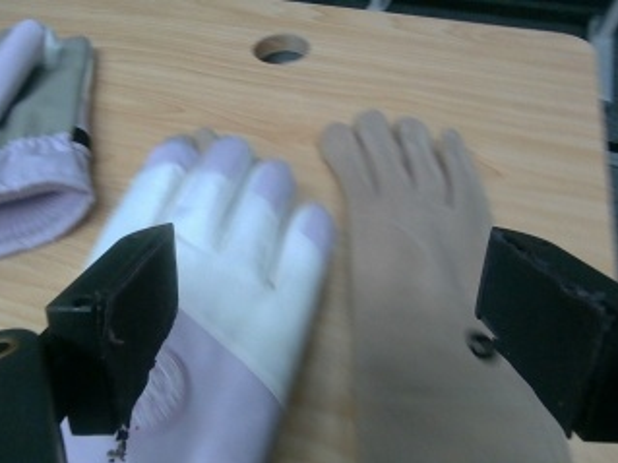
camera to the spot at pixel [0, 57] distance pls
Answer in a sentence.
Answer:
The spot at pixel [0, 57] has a depth from the camera of 285mm.
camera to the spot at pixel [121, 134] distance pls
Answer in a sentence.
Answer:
The spot at pixel [121, 134] has a depth from the camera of 303mm.
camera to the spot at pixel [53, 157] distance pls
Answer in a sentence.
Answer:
The spot at pixel [53, 157] has a depth from the camera of 244mm.
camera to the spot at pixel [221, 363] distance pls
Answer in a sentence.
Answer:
The spot at pixel [221, 363] has a depth from the camera of 159mm.
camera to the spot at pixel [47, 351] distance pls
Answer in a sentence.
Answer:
The spot at pixel [47, 351] has a depth from the camera of 62mm.
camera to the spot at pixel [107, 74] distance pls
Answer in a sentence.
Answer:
The spot at pixel [107, 74] has a depth from the camera of 350mm.
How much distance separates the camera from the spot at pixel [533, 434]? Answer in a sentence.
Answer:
The spot at pixel [533, 434] has a depth from the camera of 169mm.
